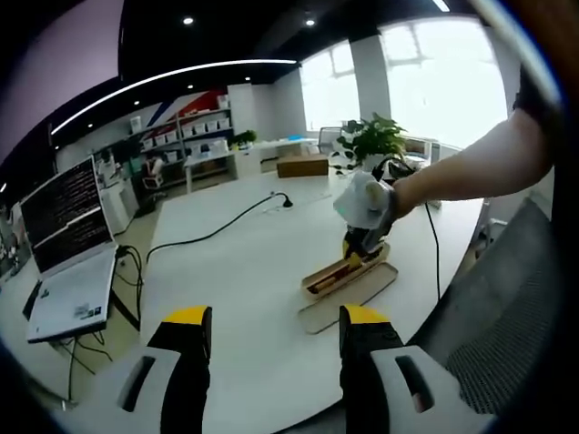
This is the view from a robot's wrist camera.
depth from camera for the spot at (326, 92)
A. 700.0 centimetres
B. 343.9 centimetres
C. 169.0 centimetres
B. 343.9 centimetres

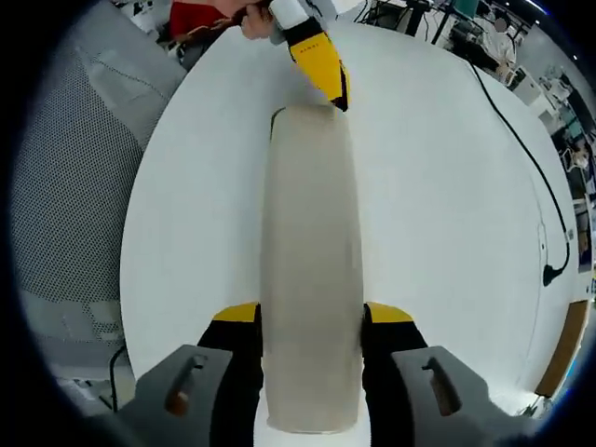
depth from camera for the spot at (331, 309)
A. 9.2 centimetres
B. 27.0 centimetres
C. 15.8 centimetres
A. 9.2 centimetres

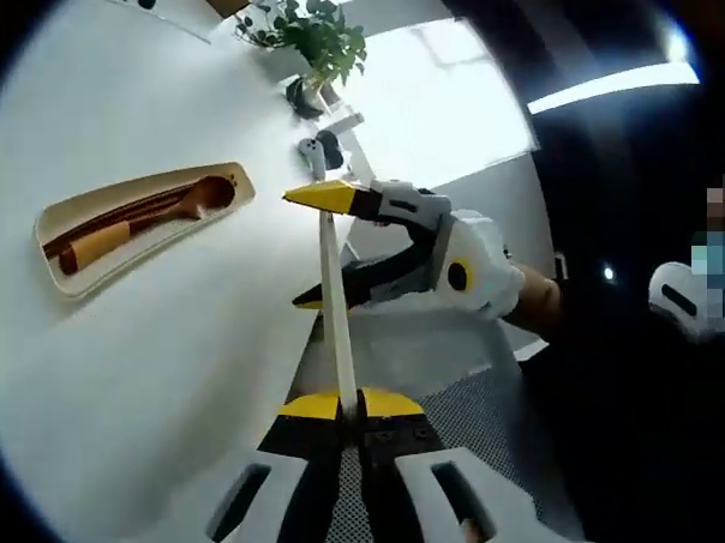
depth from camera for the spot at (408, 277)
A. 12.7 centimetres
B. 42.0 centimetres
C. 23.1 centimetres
C. 23.1 centimetres

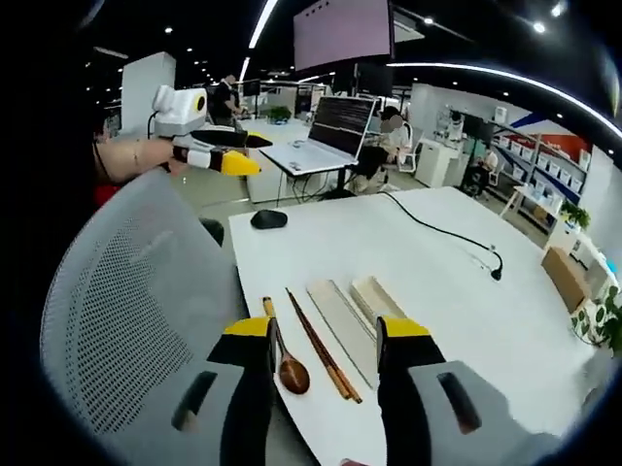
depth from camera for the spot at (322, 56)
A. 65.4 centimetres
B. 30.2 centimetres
A. 65.4 centimetres

